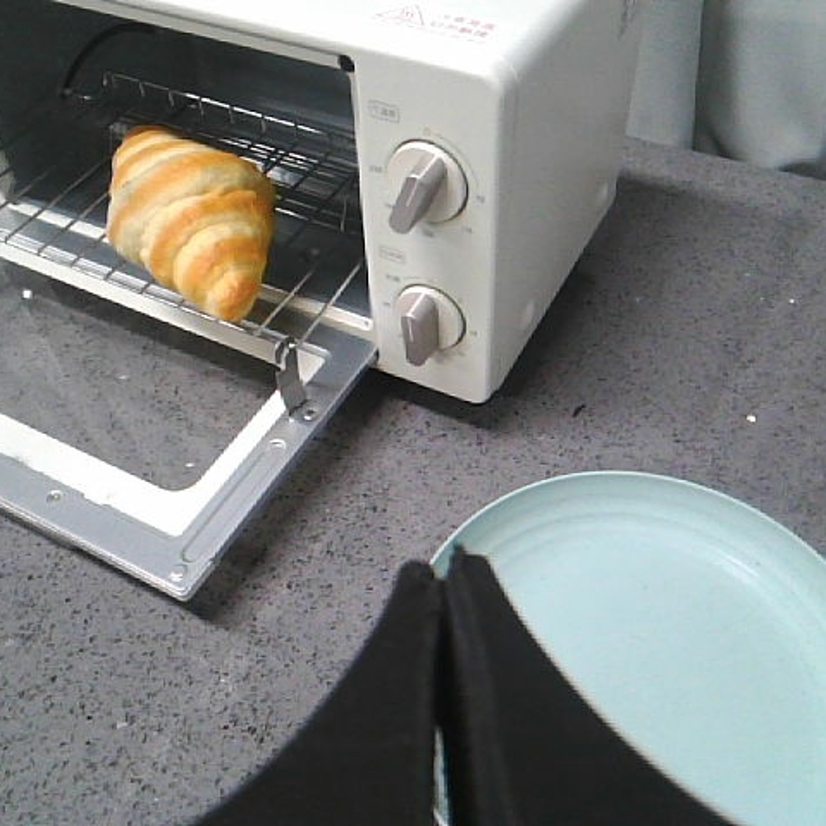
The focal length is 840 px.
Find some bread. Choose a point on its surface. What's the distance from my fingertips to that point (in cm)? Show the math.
Where the fingertips would meet: at (455, 623), depth ≈ 11.7 cm
Bread: at (193, 217), depth ≈ 39.5 cm
Forward = object depth − fingertip depth = 39.5 − 11.7 = 27.8 cm
Right of the fingertips ≈ -12.1 cm
Down from the fingertips ≈ -11.4 cm
Distance = √(forward² + right² + down²) = √(27.8² + (-12.1)² + (-11.4)²) = 32.4 cm
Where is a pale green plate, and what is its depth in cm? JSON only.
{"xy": [704, 654], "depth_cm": 35.9}
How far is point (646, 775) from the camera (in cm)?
6.6
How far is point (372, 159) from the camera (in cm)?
35.1
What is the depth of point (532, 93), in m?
0.332
